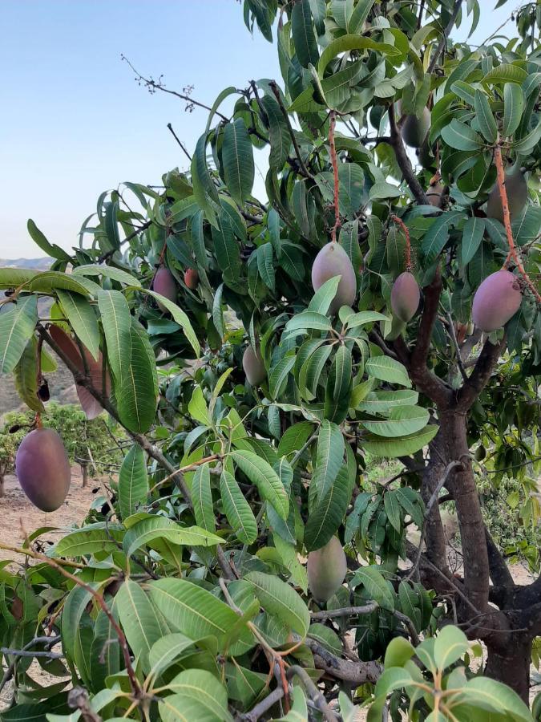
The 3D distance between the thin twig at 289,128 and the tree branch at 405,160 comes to 0.39 m.
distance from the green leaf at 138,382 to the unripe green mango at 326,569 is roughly 0.49 m
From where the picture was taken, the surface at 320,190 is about 1.44 m away.
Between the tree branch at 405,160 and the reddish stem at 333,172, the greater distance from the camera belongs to the tree branch.
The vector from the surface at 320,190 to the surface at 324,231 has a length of 0.10 m.
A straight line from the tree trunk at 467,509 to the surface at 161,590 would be 1.16 m long.
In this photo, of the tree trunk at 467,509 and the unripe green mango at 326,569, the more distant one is the tree trunk.
